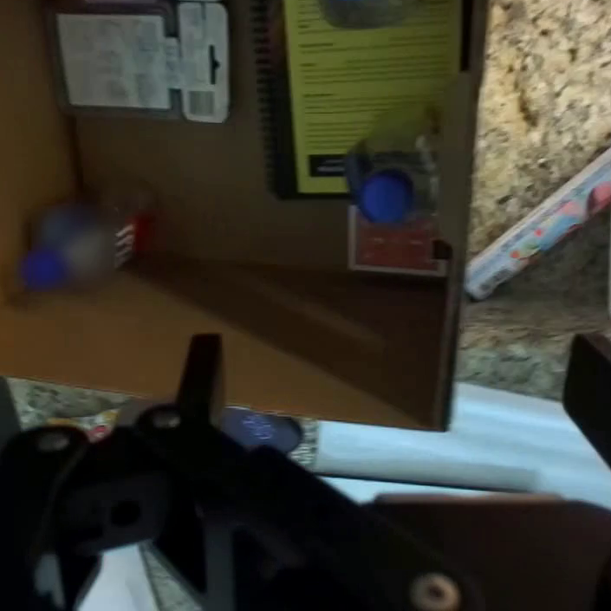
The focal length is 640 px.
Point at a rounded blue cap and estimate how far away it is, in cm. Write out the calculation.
Pixel: (386, 187)
Endpoints: (357, 197), (412, 197)
Apparent size = 412 - 357 = 55 px
True size ~ 3.2 cm
Depth = focal length * true size / apparent size = 640 * 3.2 / 55 = 37.2 cm
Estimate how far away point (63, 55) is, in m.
0.588
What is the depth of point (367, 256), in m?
0.608
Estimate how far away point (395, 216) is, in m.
0.372
